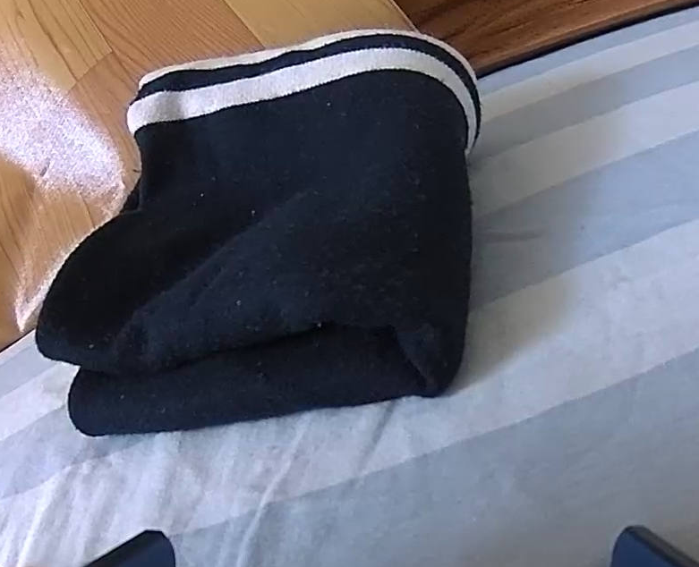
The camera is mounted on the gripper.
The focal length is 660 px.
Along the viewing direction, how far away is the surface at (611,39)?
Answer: 0.392 m from the camera.
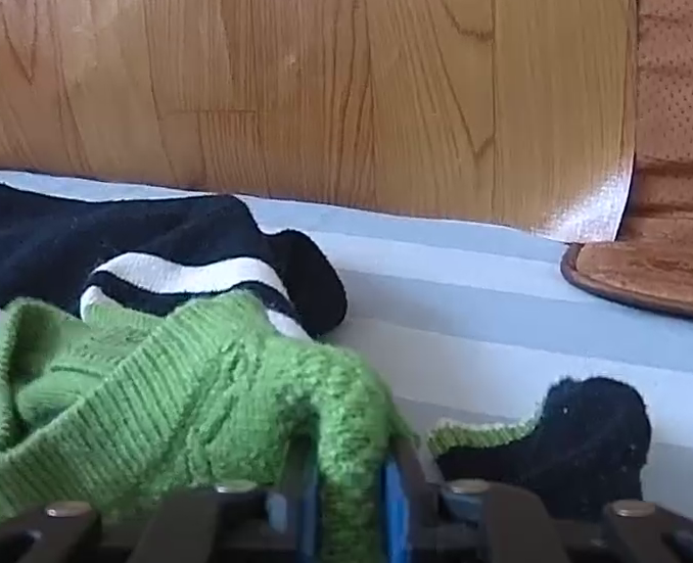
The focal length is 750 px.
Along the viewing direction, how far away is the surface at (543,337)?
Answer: 0.333 m from the camera.
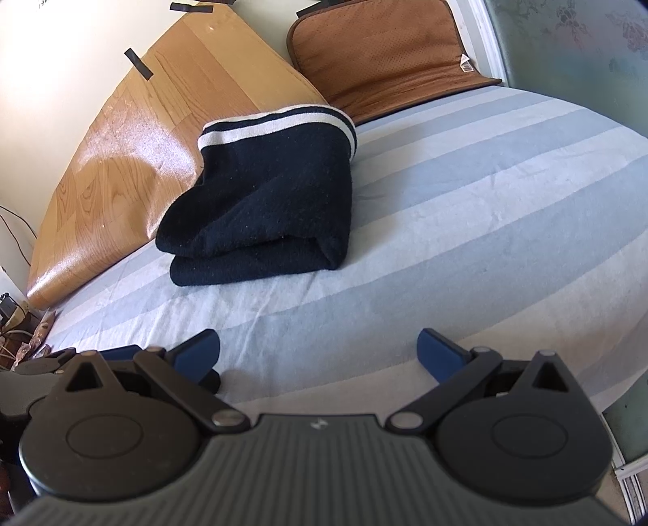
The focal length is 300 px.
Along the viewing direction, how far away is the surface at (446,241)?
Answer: 0.158 m from the camera.
